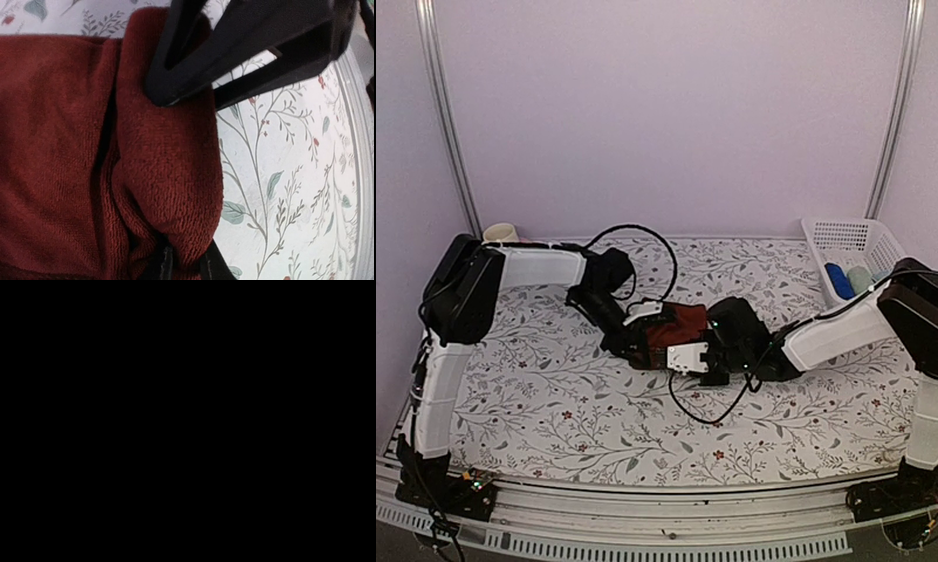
The roll at (170, 175): how do the jaws need to move on all three axes to get there?
Answer: left by 0.006 meters / up by 0.043 meters / back by 0.003 meters
